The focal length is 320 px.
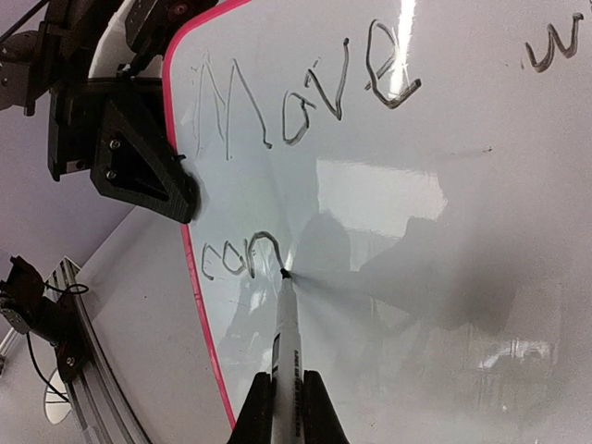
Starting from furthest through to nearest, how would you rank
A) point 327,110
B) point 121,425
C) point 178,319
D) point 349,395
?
point 178,319
point 121,425
point 349,395
point 327,110

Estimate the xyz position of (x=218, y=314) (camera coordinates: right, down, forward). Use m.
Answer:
(-0.040, 0.053, 0.175)

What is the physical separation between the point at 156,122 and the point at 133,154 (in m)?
0.025

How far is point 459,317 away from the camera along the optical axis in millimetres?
107

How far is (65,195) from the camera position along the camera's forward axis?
0.526m

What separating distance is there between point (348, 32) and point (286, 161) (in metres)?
0.058

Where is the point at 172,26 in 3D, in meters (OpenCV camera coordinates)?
(-0.062, -0.105, 0.141)

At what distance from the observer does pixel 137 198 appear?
0.576ft

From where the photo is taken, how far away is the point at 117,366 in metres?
0.352

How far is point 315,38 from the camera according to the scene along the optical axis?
0.359ft

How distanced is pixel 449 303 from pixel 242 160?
107mm

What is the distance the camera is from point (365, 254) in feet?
0.398

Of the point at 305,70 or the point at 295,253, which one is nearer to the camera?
the point at 305,70

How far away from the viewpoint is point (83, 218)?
22.35 inches

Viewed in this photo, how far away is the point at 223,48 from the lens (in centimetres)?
13.2

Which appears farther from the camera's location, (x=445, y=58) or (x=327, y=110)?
(x=327, y=110)

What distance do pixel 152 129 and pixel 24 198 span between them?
0.528 m

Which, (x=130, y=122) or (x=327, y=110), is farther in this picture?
(x=130, y=122)

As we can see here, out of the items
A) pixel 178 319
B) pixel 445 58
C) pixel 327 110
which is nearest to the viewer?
pixel 445 58

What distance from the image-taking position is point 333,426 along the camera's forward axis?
0.221 feet

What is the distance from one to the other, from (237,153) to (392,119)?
0.072 metres

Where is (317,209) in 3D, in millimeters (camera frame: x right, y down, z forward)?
(12, -5, 128)

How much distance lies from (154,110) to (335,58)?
0.122 meters
